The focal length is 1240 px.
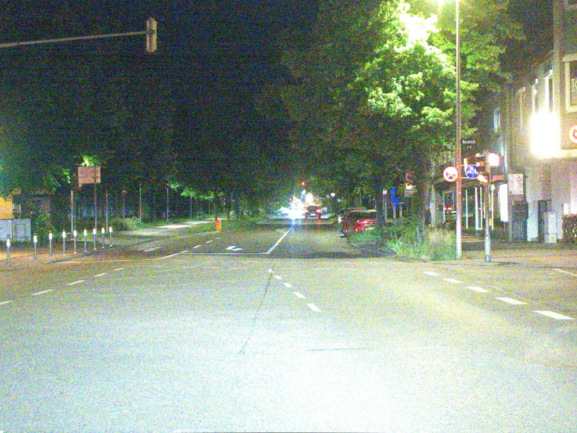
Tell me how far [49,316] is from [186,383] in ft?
22.4

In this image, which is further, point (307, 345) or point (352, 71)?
point (352, 71)

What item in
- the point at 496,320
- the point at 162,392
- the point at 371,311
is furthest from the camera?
the point at 371,311

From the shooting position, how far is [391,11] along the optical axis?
37.3 metres

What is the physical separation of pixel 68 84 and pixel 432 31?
2366 cm

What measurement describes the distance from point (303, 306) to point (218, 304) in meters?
1.38

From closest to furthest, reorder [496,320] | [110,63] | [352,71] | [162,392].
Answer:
[162,392] → [496,320] → [352,71] → [110,63]

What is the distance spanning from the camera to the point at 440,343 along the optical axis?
1403cm

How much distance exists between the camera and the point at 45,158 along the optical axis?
58.8 metres

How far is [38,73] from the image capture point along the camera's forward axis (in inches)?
2378

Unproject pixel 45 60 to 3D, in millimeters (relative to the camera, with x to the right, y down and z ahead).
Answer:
(-11183, -7117, 56721)

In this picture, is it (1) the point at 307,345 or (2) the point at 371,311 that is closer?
(1) the point at 307,345

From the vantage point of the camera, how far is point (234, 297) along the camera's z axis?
21.2 metres

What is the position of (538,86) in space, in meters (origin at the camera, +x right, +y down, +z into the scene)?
(9.66, -4.99, 47.82)

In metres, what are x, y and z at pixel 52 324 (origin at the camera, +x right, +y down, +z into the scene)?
(-3.04, 1.38, 15.84)

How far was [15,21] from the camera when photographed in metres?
56.7

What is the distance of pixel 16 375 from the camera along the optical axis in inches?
439

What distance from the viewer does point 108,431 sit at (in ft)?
27.6

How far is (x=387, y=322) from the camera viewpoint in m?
16.9

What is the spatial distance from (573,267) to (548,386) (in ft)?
67.8

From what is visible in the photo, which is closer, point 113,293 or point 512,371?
point 512,371

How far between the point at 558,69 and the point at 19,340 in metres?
33.3

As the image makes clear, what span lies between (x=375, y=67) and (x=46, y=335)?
25.7 metres
